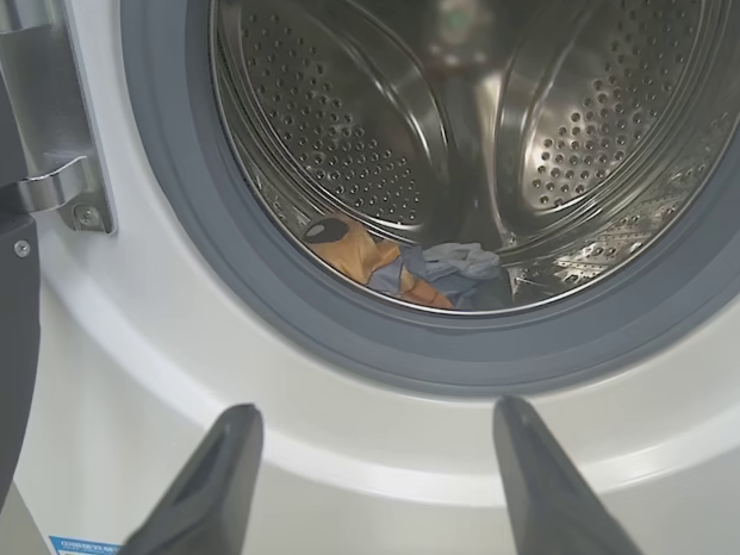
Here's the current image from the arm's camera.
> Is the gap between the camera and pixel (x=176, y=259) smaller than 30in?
Yes.
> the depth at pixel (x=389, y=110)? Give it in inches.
25.8
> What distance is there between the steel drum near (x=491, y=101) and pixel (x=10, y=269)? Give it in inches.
19.5
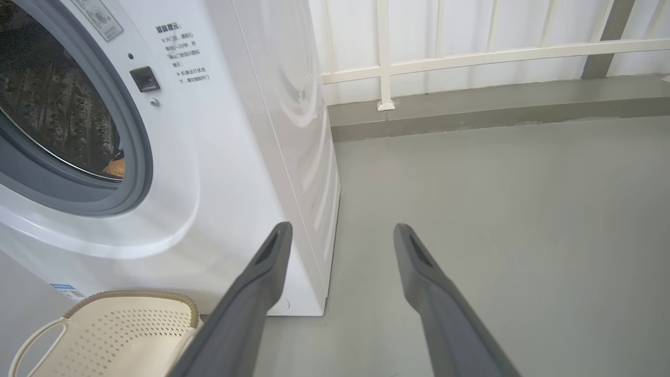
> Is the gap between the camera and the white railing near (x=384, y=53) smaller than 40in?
Yes.
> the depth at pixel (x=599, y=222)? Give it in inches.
19.8
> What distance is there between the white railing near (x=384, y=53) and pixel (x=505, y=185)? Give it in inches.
21.5
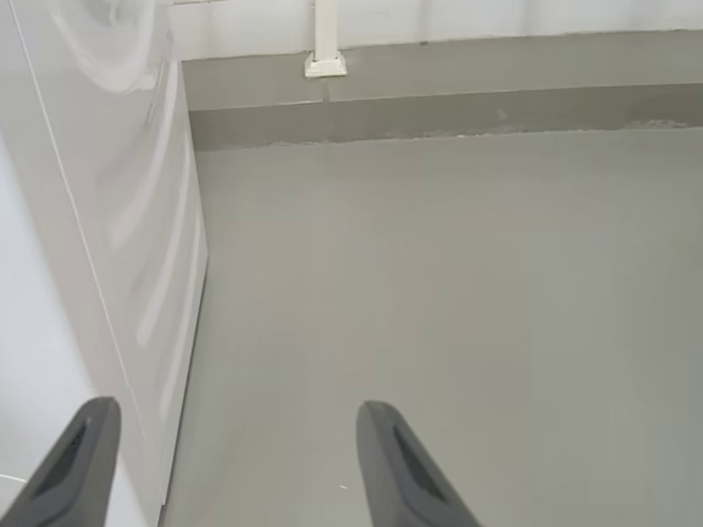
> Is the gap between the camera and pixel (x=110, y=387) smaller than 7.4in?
No.
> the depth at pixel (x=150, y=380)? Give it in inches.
16.7
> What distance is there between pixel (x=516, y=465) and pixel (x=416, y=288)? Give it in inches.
8.9
